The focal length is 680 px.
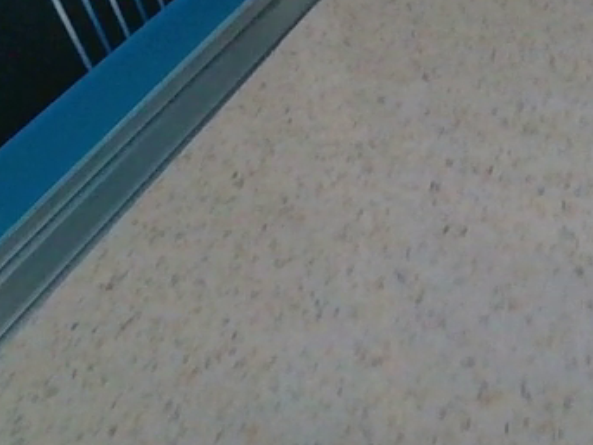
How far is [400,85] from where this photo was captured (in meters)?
0.329

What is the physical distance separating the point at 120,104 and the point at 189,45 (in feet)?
0.210

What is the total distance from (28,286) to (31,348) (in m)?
0.065

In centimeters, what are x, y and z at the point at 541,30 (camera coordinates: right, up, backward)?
(12.6, 9.9, -34.2)

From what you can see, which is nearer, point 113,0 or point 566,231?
point 566,231

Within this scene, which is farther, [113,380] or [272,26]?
[272,26]

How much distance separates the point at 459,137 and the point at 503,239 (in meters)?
0.066

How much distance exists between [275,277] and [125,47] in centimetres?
24.5

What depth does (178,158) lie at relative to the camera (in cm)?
32.1

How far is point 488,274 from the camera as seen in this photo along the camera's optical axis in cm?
23.2

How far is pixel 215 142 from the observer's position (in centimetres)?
32.5

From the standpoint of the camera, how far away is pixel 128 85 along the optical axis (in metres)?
0.426

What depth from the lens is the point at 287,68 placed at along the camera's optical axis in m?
0.360

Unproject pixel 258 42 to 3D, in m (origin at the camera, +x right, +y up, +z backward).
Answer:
(-0.022, 0.110, -0.430)

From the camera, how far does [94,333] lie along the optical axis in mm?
252

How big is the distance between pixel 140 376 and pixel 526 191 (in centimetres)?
15.9

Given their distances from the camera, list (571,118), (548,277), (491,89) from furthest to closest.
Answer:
(491,89) → (571,118) → (548,277)

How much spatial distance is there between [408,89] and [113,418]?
0.199 meters

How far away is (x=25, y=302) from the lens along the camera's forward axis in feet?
0.997

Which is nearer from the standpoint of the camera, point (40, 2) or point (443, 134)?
point (443, 134)

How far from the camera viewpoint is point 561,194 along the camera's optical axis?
0.253m

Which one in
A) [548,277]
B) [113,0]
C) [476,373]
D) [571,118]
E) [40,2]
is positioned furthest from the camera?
[113,0]

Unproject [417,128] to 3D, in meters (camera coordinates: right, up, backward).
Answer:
(0.055, 0.042, -0.302)
